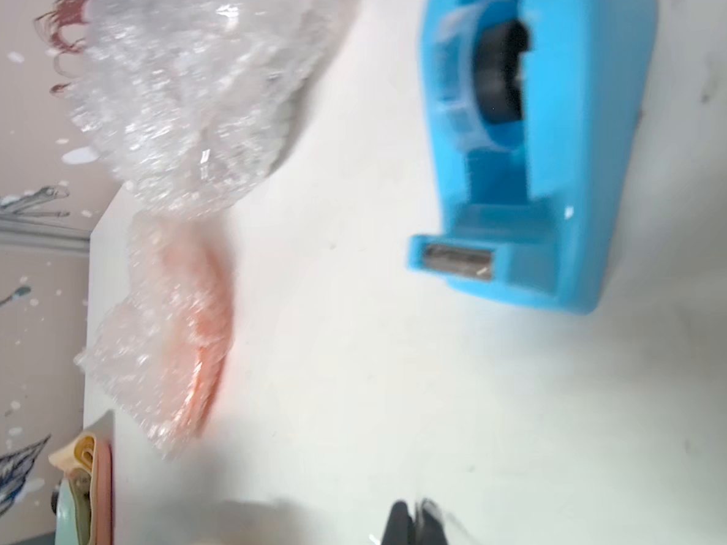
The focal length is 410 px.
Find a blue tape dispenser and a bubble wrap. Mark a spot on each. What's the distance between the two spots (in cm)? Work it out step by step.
Blue tape dispenser: pixel (541, 17), depth ≈ 10.0 cm
Bubble wrap: pixel (153, 359), depth ≈ 28.9 cm
Gap in the image plane ≈ 23.8 cm
Depth gap = 28.9 - 10.0 = 18.9 cm
Distance = sqrt(gap in the image plane^2 + depth gap^2) = sqrt(23.8^2 + 18.9^2) = 30.4 cm
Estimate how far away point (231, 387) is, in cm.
29.9
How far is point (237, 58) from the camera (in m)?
0.210
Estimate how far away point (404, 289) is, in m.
0.181
